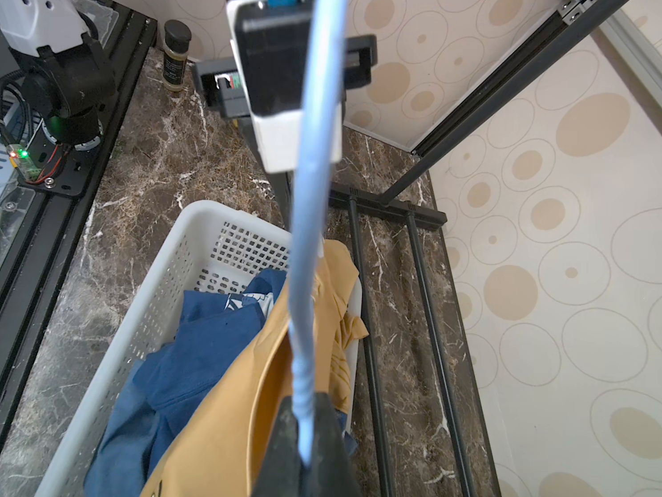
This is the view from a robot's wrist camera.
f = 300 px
Measured from the camera, the farther of the small bottle near (175, 55) and pixel (12, 10) is the small bottle near (175, 55).
The range from the camera to pixel (432, 51) is 0.672m.
Pixel (118, 26) is at a depth of 0.509m.
From where the picture was taken, pixel (240, 475) is about 0.170m away.
